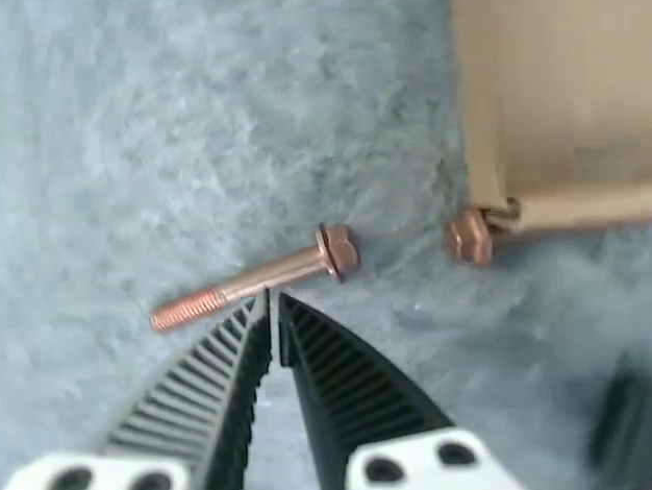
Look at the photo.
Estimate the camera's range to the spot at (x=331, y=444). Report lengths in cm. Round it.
8cm

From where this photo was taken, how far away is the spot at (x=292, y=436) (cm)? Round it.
16cm

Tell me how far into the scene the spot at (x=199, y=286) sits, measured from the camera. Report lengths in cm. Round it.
16cm

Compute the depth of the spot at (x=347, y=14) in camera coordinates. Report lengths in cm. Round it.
15cm

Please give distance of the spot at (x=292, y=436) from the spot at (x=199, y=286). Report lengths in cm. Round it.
6cm

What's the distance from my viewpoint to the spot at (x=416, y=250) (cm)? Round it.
16cm

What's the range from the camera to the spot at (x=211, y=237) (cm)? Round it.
16cm

